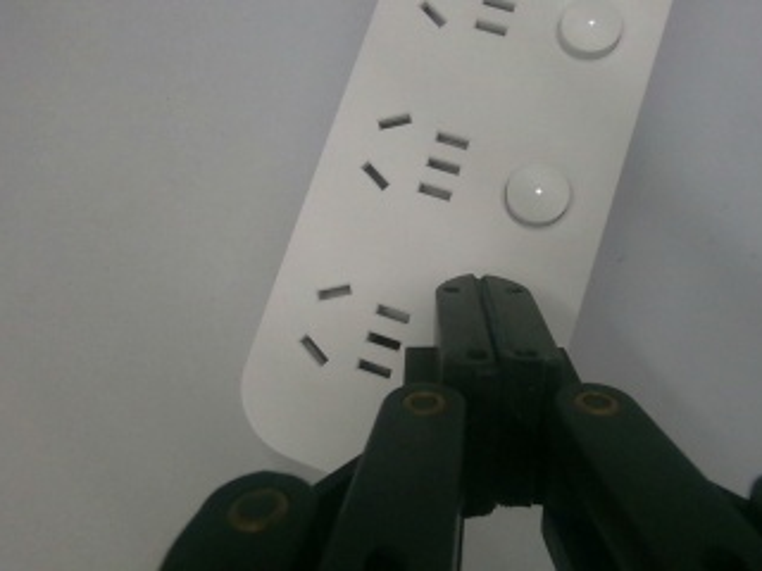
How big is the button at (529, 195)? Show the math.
Actual span: about 1.4 cm
Opposite edges: (506, 195), (570, 195)
Span in the image = 570 - 506 = 64 px
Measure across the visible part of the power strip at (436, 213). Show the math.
Actual span: about 6.5 cm
Opposite edges: (317, 171), (588, 268)
Span in the image = sqrt((588 - 317)^2 + (268 - 171)^2) = 288 px
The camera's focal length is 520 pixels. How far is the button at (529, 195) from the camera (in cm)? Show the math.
Distance from the camera = focal length * actual span / span in the image = 520 * 1.4 / 64 = 11.4 cm
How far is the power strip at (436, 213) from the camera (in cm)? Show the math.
Distance from the camera = focal length * actual span / span in the image = 520 * 6.5 / 288 = 11.7 cm
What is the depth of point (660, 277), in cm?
14.3
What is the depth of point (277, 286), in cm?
11.8
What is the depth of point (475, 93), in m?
0.12
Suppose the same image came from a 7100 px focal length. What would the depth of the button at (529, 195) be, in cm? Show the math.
Distance from the camera = focal length * actual span / span in the image = 7100 * 1.4 / 64 = 155.3 cm
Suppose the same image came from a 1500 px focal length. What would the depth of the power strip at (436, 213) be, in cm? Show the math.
Distance from the camera = focal length * actual span / span in the image = 1500 * 6.5 / 288 = 33.9 cm
